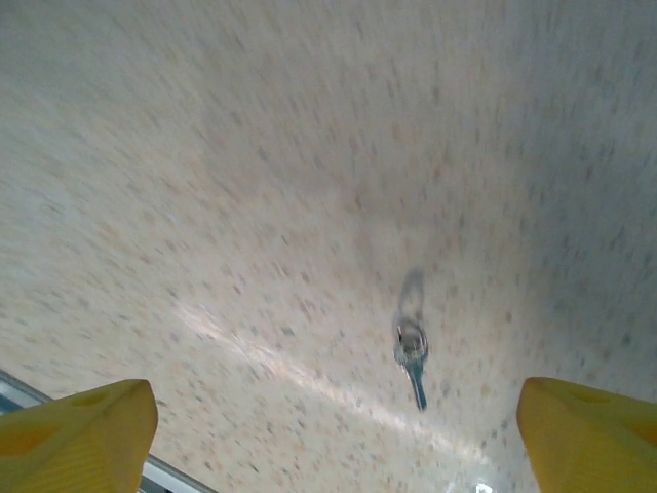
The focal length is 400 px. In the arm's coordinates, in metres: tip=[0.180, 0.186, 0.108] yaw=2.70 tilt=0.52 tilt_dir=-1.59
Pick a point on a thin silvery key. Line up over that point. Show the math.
Thin silvery key: pixel (412, 348)
Going straight down, the gripper lands at: (383, 326)
Error right in the picture ≈ 0.013 m
Error up in the picture ≈ -0.011 m
Picture right, in the arm's axes = (cos(yaw), sin(yaw)) = (cos(2.70), sin(2.70)) = (-0.904, 0.427)
Picture up, in the arm's axes = (-sin(yaw), cos(yaw)) = (-0.427, -0.904)
Move = error right × picture right + error up × picture up = 0.013 × (-0.904, 0.427) + (-0.011) × (-0.427, -0.904) = (-0.007, 0.015) m
Goal = tip + move = (0.180, 0.186) + (-0.007, 0.015) = (0.173, 0.201) m
Length of the move = √((-0.007)² + 0.015²) = 0.017 m
Lined up before moving (within 0.02 m)? 0.017 < 0.02, so yes
